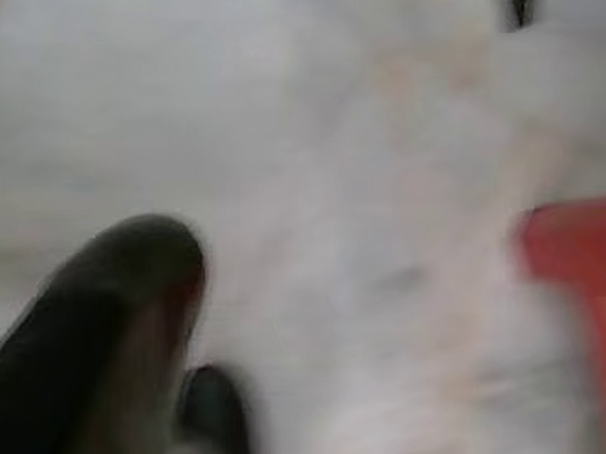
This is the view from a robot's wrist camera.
From where this photo was taken, how far away is the point at x=517, y=425, in inches? -> Its depth is about 25.9 inches.
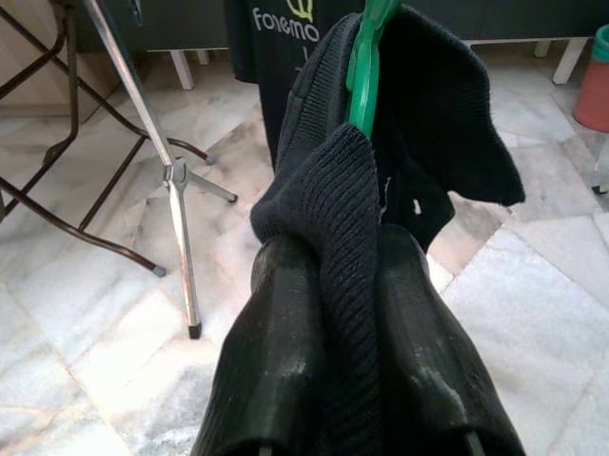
From where this photo was taken, how far away is the point at x=569, y=210, in inches? -> Its depth is about 41.6 inches.
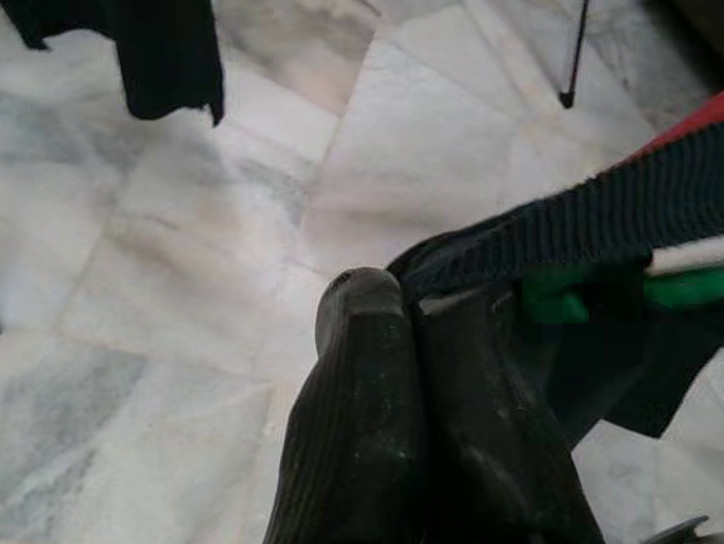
From where this photo was taken, how far away is the point at x=650, y=477, in inches? -> Its depth is about 31.7 inches.
